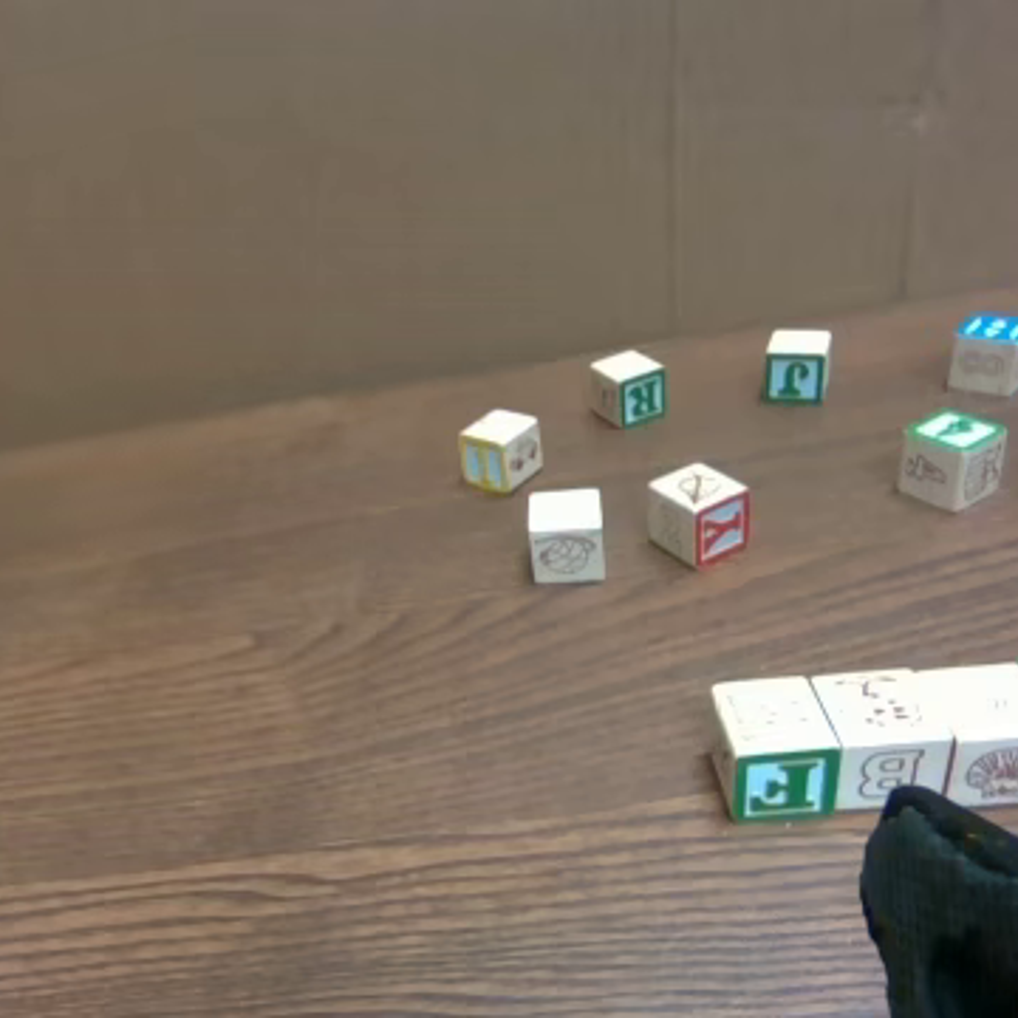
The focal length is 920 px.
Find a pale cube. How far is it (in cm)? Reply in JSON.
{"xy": [894, 736], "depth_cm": 26.1}
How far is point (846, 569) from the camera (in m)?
0.37
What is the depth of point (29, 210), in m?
0.58
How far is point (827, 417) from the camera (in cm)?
47.9
